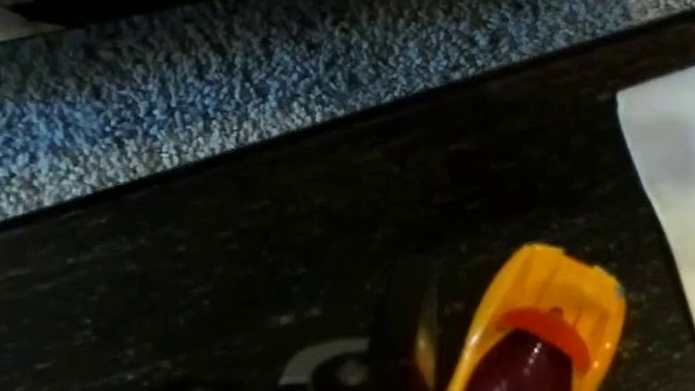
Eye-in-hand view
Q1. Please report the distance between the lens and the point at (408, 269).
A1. about 14.9 cm

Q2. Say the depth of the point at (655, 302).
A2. about 18.8 cm

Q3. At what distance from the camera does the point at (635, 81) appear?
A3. about 19.0 cm

